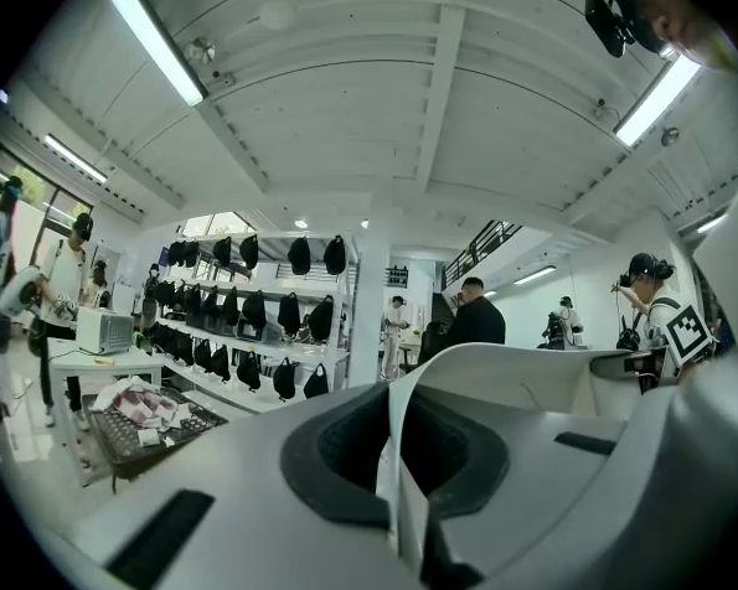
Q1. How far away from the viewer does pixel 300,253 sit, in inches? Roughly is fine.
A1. Somewhere near 47 inches.

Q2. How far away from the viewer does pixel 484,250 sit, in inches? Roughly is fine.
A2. Somewhere near 170 inches.

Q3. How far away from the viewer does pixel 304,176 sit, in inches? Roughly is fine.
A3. Somewhere near 76 inches.

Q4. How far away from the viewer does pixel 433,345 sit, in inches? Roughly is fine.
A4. Somewhere near 96 inches.

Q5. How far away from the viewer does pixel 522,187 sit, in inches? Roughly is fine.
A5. Somewhere near 61 inches.

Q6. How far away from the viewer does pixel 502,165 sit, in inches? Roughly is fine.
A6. Somewhere near 54 inches.

